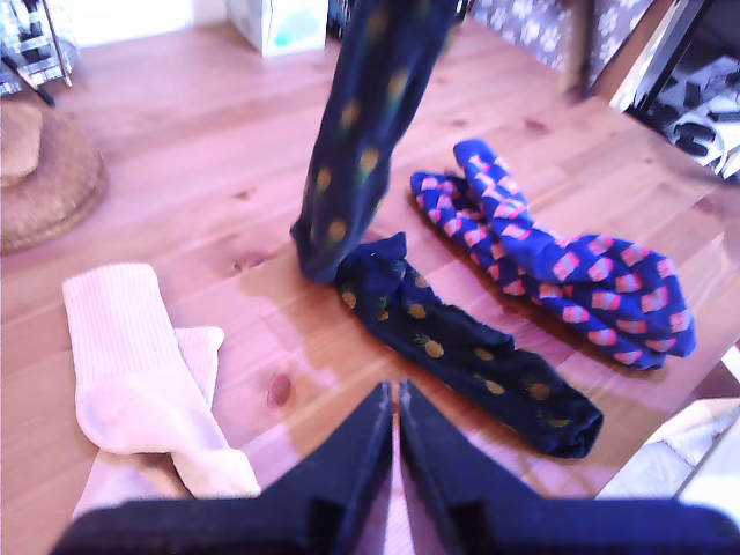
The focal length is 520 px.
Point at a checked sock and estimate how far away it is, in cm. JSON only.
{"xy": [607, 286], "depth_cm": 44.7}
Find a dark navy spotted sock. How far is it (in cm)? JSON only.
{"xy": [515, 386], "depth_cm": 41.0}
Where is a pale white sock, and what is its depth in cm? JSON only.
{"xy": [140, 399], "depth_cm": 35.1}
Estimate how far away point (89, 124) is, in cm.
56.2
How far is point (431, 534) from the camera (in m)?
0.088
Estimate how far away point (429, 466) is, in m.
0.088
